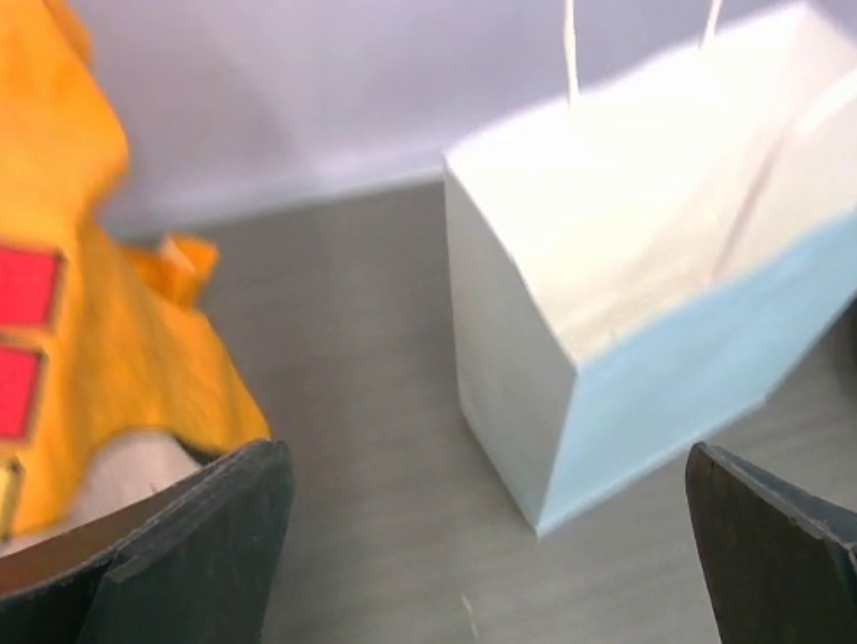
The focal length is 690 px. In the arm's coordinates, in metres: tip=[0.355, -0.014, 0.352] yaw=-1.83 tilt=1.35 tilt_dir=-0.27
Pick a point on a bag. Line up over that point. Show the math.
Bag: pixel (663, 230)
Spot straight below the gripper: (489, 635)
Error right in the image ≈ 0.111 m
Error up in the image ≈ 0.228 m
Image right, in the arm's axes = (cos(yaw), sin(yaw)) = (cos(-1.83), sin(-1.83)) = (-0.256, -0.967)
Image up, in the arm's axes = (-sin(yaw), cos(yaw)) = (0.967, -0.256)
Move = error right × image right + error up × image up = 0.111 × (-0.256, -0.967) + 0.228 × (0.967, -0.256) = (0.192, -0.166) m
Target = tip + move = (0.355, -0.014) + (0.192, -0.166) = (0.547, -0.180) m
Distance to move = √(0.192² + (-0.166)²) = 0.254 m
Lined up before the move (within 0.02 m)? 0.254 ≥ 0.02, so no
